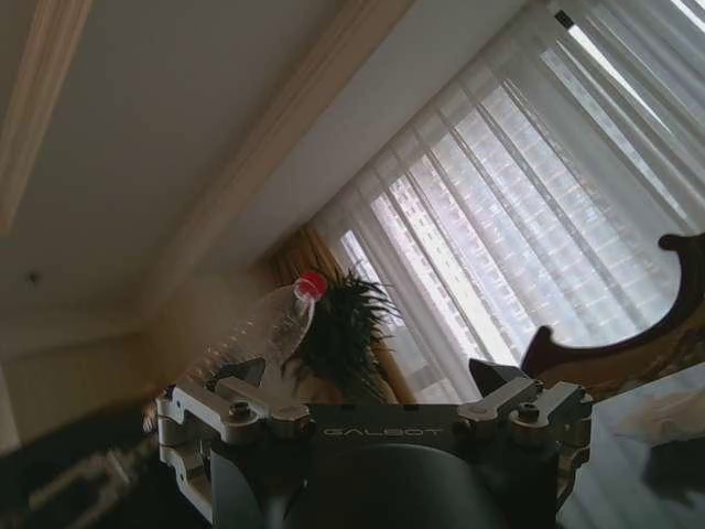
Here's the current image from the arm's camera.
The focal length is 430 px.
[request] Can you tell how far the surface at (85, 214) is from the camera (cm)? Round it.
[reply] 218
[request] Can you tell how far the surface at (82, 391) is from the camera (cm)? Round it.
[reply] 283
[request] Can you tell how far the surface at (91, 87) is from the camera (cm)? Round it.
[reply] 161
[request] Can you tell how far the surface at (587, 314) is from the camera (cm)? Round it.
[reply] 216
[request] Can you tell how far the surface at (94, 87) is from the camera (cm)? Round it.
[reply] 161
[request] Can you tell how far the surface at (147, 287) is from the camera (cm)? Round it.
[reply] 307
